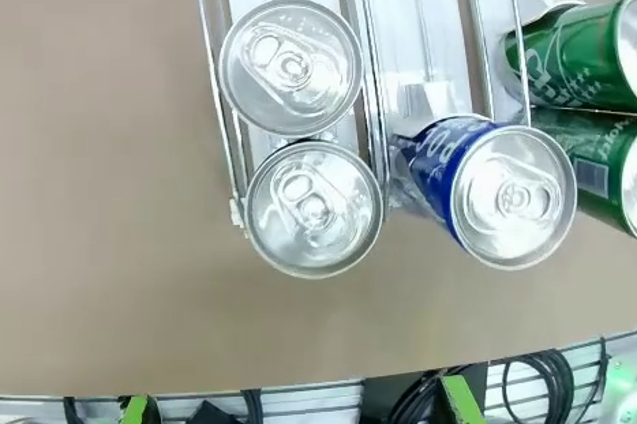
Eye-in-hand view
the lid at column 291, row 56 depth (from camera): 16.7 centimeters
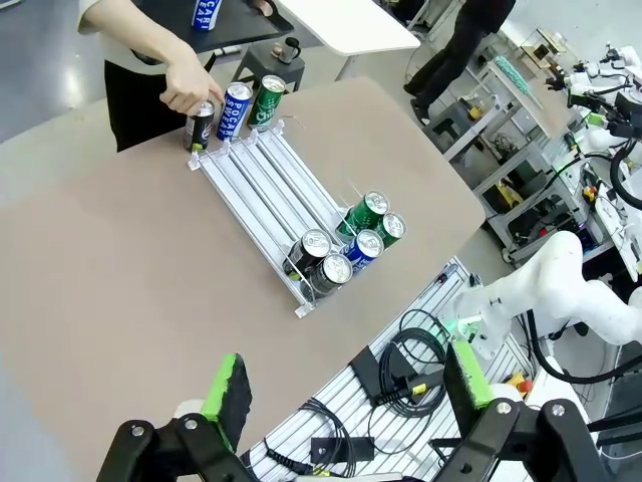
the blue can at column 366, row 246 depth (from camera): 60.5 centimeters
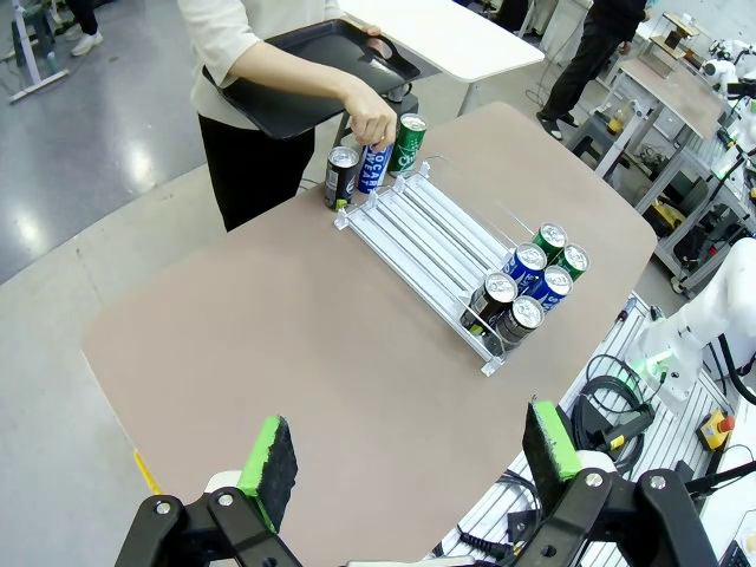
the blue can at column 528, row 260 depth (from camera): 62.1 centimeters
